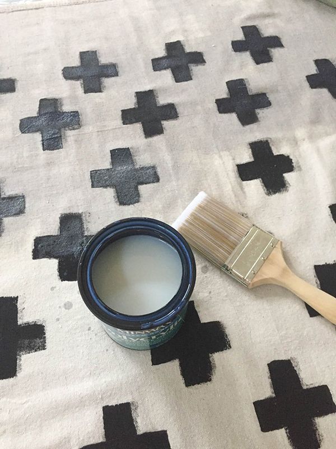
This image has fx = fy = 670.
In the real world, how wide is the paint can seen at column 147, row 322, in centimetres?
11.2
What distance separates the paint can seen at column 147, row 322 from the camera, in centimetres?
62.4
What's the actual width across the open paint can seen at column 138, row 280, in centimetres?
11.5
